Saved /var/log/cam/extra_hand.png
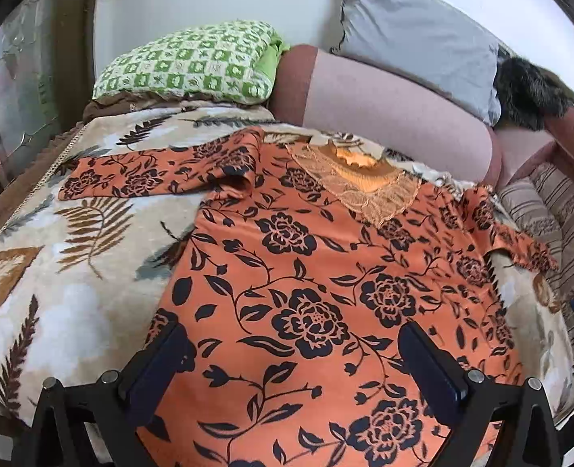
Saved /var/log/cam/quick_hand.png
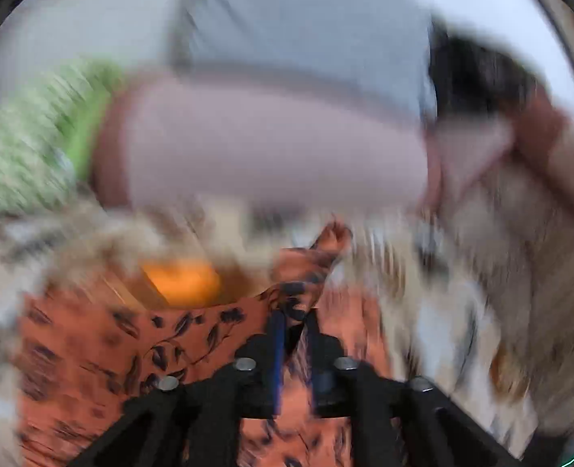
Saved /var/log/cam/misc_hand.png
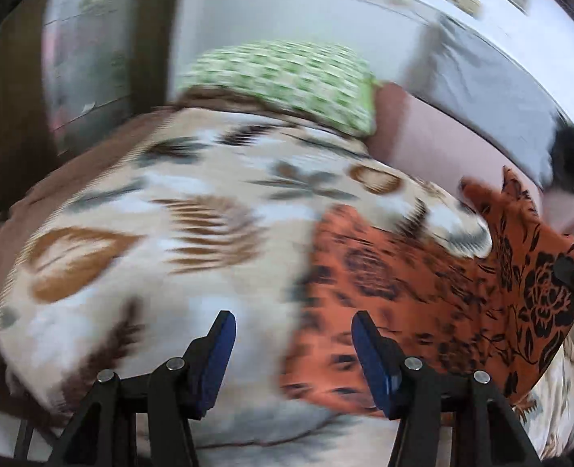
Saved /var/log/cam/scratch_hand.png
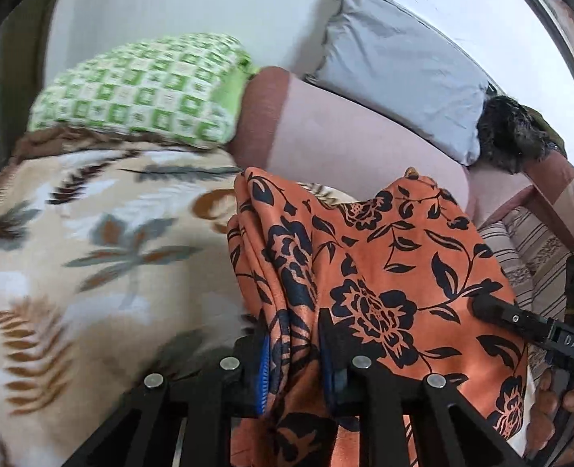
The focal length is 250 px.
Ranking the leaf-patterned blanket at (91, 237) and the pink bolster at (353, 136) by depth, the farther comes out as the pink bolster.
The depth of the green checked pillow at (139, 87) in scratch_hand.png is 0.348m.
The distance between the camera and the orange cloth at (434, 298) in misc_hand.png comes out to 0.274m.
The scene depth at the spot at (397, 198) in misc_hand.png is 0.483m.
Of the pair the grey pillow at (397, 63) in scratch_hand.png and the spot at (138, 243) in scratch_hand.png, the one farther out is the grey pillow at (397, 63) in scratch_hand.png.
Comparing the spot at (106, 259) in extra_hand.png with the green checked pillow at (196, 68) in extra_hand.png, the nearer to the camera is the spot at (106, 259) in extra_hand.png.
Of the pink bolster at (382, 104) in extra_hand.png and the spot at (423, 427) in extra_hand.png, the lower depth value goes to the spot at (423, 427) in extra_hand.png.
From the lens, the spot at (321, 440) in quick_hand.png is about 0.181m away.
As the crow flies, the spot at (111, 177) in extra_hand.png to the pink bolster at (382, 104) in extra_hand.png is 0.650m.
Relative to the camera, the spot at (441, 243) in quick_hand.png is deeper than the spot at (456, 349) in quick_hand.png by 0.198m.
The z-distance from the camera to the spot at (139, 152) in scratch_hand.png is 0.386m.
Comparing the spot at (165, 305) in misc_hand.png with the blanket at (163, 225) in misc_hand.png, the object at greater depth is the blanket at (163, 225) in misc_hand.png.
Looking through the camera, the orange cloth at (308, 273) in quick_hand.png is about 0.150m away.
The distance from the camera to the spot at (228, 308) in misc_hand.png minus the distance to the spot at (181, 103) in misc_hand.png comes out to -0.276m.
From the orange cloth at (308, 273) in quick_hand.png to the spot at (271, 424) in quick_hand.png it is 0.166m.
